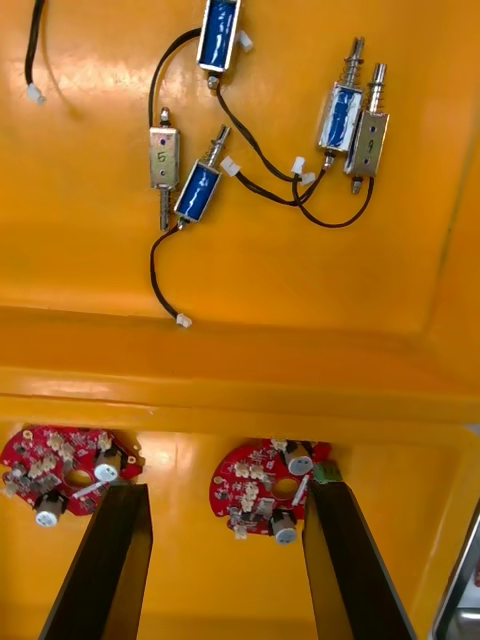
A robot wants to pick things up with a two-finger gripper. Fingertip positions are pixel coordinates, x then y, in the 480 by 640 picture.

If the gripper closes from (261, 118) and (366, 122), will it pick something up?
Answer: No

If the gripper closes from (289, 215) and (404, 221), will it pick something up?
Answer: No

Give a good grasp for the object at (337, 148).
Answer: [[295, 125], [400, 129]]

